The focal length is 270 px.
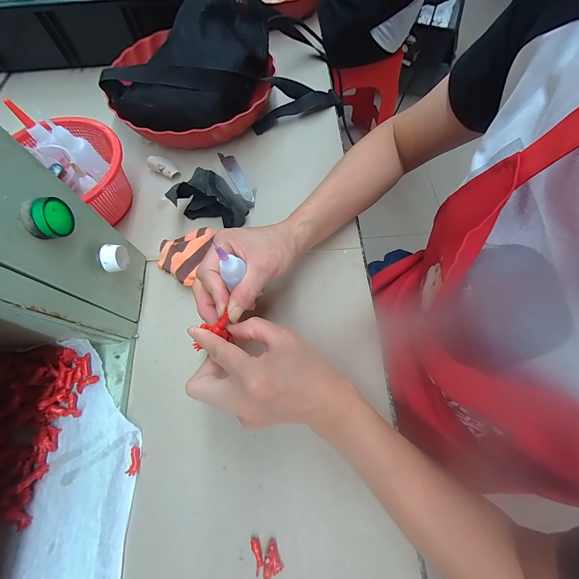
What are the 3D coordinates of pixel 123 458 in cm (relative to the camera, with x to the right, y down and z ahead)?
(-15.8, 16.0, 25.7)

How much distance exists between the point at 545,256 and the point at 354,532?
10.58 inches

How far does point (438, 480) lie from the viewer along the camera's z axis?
20.8cm

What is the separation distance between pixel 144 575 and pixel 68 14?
0.710m

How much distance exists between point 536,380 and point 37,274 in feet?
1.079

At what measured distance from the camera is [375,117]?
4.398ft

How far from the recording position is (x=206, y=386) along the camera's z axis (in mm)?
202

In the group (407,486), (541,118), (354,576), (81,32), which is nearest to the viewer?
(541,118)

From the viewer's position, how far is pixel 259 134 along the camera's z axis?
0.413 meters

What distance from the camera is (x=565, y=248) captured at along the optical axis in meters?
0.164

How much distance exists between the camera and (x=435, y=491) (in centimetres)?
20.2

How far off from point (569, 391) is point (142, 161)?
0.510m

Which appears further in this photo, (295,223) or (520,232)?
(295,223)

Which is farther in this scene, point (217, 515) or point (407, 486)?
point (217, 515)

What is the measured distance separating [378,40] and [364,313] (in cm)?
89.9

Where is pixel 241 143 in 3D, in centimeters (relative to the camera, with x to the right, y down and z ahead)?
(-7.2, -21.9, 40.6)

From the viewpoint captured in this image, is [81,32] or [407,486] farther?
[81,32]

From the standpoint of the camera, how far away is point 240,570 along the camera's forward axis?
229mm

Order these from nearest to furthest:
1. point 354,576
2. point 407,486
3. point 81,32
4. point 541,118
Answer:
point 541,118
point 407,486
point 354,576
point 81,32

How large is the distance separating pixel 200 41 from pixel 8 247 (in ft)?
1.138

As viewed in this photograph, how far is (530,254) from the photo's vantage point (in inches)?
7.21

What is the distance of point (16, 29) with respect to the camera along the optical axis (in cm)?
41.7

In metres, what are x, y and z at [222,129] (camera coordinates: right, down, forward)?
(-0.091, -0.216, 0.367)
